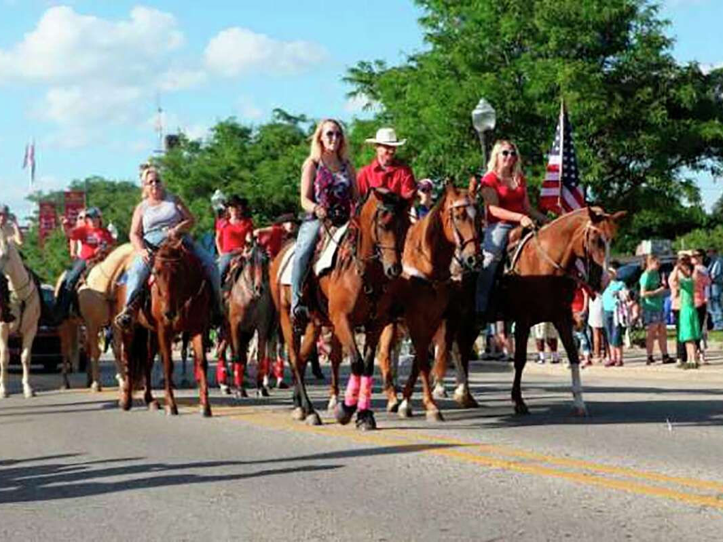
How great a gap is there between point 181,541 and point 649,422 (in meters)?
6.35

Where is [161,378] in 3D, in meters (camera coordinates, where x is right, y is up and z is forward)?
(-3.72, -2.00, 23.94)

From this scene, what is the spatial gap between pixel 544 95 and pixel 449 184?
2699 centimetres

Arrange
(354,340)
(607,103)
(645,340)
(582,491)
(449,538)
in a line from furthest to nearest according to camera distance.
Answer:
(607,103) > (645,340) > (354,340) > (582,491) > (449,538)

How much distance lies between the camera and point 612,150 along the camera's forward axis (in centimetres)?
3861

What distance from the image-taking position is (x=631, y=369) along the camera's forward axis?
22.8 m

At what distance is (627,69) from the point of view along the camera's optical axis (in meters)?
38.8

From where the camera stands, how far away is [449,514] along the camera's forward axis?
779 cm

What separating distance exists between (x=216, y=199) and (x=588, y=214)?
1027 centimetres

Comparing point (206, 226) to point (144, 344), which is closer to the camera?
point (144, 344)

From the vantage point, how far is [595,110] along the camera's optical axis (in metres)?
37.5

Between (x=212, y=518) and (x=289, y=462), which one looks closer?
(x=212, y=518)

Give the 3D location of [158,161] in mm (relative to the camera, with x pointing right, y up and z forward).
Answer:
(-11495, 6190, 72752)

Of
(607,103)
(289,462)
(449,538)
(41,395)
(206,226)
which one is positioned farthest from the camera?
(206,226)

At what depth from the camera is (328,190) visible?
1310 cm

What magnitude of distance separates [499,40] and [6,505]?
32872 mm

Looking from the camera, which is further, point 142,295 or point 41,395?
point 41,395

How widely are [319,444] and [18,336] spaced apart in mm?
11848

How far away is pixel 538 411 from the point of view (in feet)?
46.1

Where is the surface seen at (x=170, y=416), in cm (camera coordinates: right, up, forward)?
(-215, -164, 1446)

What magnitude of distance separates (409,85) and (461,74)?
246cm

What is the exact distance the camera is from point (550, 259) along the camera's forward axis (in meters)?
13.3

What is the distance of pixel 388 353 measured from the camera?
14084 mm
